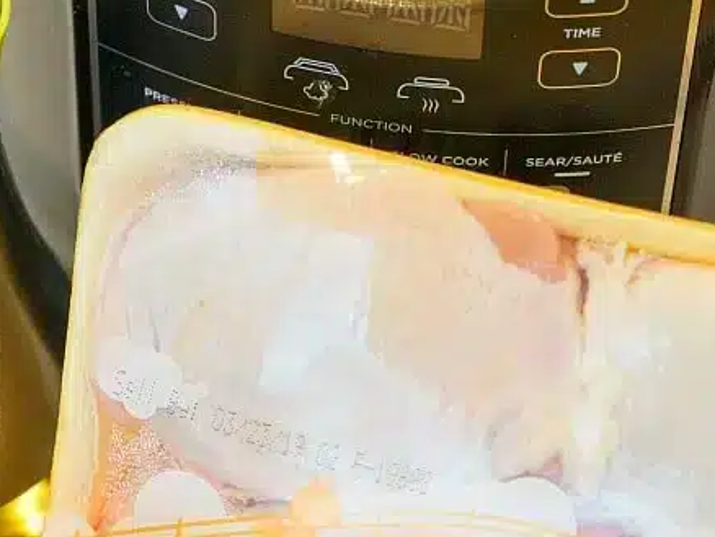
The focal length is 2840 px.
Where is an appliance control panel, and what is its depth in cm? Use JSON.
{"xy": [399, 41], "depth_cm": 66.2}
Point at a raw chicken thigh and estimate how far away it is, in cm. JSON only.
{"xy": [345, 337], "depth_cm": 65.5}
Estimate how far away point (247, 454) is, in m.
0.665
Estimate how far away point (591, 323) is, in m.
0.644
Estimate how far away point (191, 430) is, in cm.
66.9
